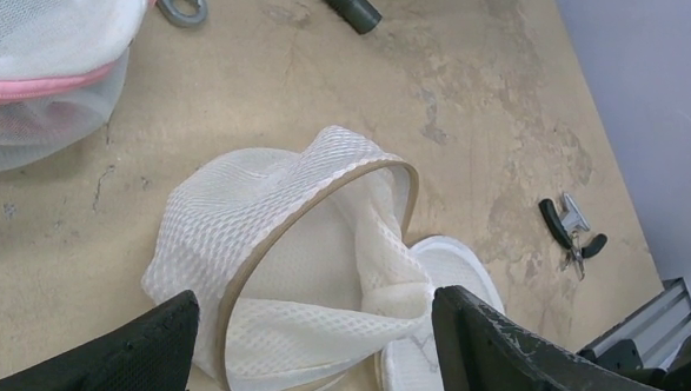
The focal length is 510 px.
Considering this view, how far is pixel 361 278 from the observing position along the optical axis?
0.339 meters

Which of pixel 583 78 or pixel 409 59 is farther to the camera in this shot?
pixel 583 78

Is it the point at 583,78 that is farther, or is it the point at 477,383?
the point at 583,78

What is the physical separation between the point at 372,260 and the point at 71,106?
18.7cm

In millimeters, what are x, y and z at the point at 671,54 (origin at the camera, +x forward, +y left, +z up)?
(645, -419, 180)

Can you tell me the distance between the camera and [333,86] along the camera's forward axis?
41.7 cm

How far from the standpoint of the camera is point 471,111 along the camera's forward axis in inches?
20.46

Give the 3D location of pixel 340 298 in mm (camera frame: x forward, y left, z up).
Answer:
(359, 3, -74)

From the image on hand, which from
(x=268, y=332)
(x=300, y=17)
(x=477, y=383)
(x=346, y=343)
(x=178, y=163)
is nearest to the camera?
(x=477, y=383)

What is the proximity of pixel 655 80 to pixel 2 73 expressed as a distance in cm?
72.6

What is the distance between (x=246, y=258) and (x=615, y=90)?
2.232 ft

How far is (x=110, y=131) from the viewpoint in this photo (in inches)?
11.80

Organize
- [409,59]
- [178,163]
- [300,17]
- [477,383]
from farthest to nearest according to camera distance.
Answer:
[409,59] > [300,17] > [178,163] > [477,383]

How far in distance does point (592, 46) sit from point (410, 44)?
1.216 ft

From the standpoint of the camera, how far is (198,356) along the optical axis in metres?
0.203

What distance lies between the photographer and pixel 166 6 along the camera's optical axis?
1.104 feet

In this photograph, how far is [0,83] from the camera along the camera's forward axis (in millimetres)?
178

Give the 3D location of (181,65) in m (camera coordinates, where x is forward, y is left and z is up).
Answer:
(0.341, 0.109, 0.087)

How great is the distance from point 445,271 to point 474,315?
0.308m

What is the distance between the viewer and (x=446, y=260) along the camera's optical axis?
1.389ft

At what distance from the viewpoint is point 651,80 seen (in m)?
0.666

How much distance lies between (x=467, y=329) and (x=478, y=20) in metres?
0.525

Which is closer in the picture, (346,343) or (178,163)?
(346,343)
